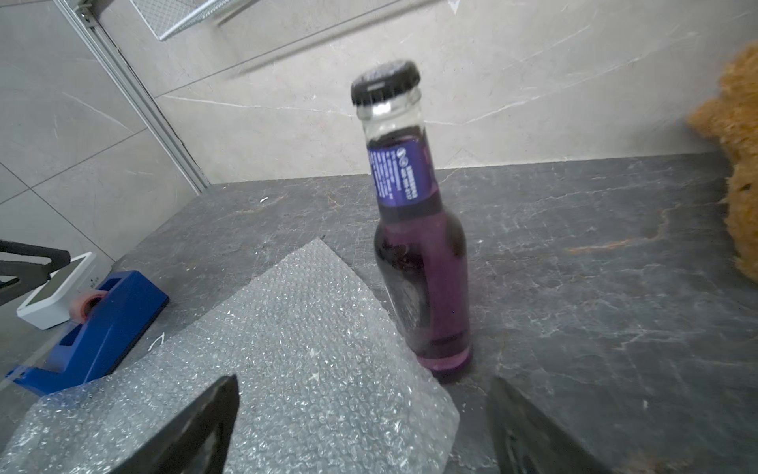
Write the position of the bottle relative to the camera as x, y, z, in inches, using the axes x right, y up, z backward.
1.1, 0.0, -5.3
